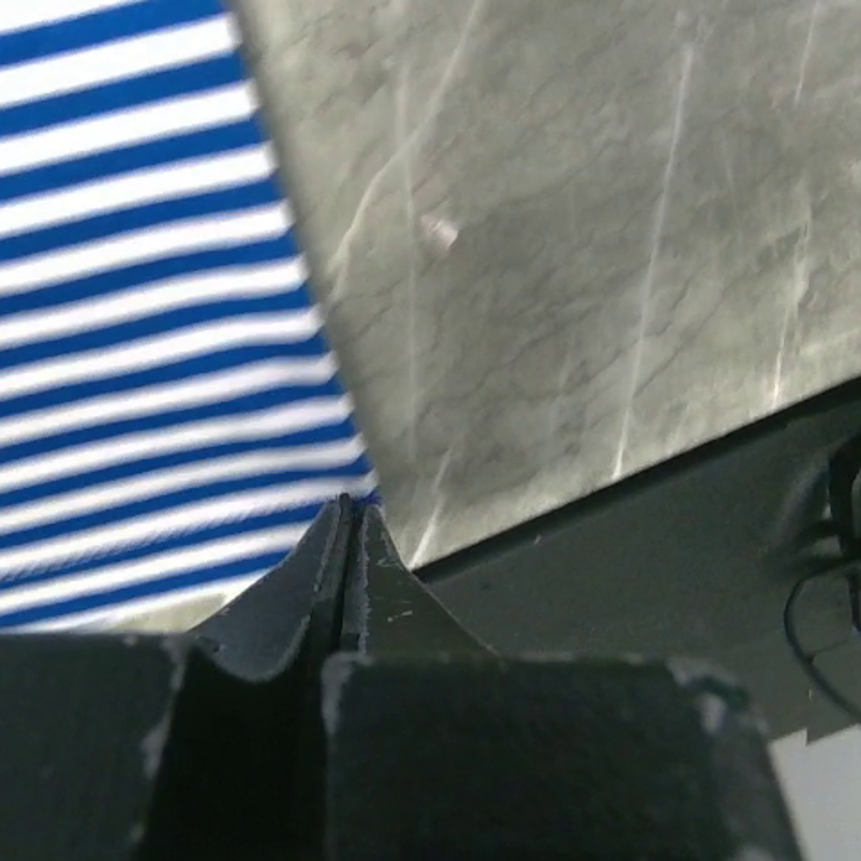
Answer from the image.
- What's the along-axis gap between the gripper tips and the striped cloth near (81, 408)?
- 1.2cm.
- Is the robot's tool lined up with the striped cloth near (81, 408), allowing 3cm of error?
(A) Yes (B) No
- B
